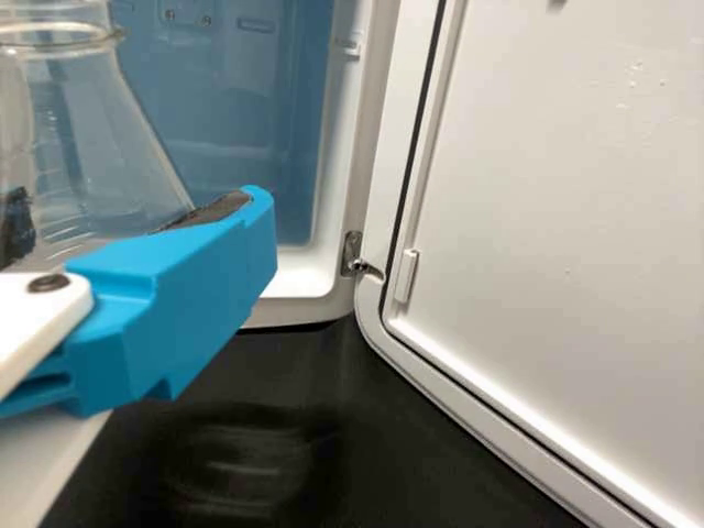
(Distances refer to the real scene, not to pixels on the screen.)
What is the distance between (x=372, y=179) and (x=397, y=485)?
17.4 centimetres

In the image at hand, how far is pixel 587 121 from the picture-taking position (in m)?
0.20

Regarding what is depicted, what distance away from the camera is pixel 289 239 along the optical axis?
415 millimetres

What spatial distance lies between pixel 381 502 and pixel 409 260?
12.9 cm

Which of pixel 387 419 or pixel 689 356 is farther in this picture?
pixel 387 419

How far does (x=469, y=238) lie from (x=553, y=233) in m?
0.05

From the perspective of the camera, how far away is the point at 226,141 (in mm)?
484

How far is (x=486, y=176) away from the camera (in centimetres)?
23.8

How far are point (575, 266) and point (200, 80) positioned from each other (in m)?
0.38

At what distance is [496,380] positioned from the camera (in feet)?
0.83

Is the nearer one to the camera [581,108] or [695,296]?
[695,296]

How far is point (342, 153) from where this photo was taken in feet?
1.05

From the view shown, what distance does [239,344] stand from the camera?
1.052ft

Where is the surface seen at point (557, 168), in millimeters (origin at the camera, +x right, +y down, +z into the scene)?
(91, -42, 210)

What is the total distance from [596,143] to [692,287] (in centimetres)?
6.6

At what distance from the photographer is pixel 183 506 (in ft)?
0.71

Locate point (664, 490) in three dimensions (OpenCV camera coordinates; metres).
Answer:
(0.130, 0.092, 0.198)

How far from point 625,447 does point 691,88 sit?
0.14m

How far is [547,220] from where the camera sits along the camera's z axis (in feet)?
0.71

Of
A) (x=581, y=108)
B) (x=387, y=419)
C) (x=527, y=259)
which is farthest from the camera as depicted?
(x=387, y=419)

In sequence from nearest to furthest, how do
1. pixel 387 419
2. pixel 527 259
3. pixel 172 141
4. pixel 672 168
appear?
pixel 672 168 < pixel 527 259 < pixel 387 419 < pixel 172 141

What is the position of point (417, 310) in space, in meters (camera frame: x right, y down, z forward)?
(0.042, 0.028, 0.291)

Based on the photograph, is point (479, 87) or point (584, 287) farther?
point (479, 87)
